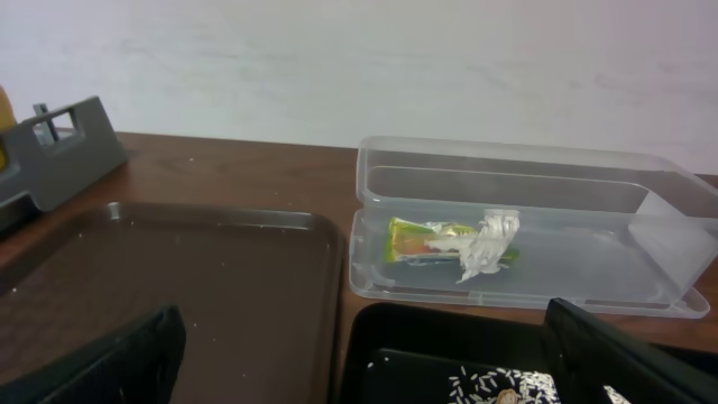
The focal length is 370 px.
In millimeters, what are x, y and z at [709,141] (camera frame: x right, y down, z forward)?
(552, -91, 563)

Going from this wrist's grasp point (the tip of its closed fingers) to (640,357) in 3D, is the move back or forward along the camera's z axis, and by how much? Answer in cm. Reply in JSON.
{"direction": "back", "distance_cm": 3.1}

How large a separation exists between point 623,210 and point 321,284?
0.341m

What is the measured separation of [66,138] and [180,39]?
22.0 cm

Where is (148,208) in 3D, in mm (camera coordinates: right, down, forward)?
(-238, 9, 416)

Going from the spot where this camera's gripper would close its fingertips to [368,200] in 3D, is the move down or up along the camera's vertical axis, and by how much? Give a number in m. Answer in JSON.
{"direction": "up", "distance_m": 0.035}

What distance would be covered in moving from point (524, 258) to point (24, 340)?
15.99 inches

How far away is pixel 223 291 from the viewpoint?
1.067 feet

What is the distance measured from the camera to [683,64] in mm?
512

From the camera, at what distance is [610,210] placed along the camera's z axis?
0.404 meters

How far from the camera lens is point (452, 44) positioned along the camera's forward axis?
0.525 m

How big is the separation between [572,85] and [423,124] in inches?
8.87

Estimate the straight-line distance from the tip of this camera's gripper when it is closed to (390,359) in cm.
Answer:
19.9

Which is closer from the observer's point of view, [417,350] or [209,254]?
[417,350]

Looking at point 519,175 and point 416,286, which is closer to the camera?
point 416,286

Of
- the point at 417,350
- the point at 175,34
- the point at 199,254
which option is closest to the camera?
the point at 417,350

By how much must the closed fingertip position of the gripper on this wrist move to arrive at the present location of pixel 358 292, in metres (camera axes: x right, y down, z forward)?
(0.003, 0.047, 0.230)

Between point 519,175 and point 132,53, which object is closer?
point 519,175

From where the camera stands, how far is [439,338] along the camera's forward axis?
0.271 m

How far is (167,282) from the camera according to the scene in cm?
33.0

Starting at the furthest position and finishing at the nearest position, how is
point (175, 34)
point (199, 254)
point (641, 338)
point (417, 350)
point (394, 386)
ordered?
point (175, 34) → point (199, 254) → point (641, 338) → point (417, 350) → point (394, 386)

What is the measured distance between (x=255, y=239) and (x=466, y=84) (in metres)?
0.386

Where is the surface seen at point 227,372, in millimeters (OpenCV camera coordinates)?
(-92, 123, 258)

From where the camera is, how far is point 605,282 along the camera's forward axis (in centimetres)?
34.0

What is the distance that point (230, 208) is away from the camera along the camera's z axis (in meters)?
0.418

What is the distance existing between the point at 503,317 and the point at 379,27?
417 mm

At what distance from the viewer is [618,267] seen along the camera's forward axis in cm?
34.3
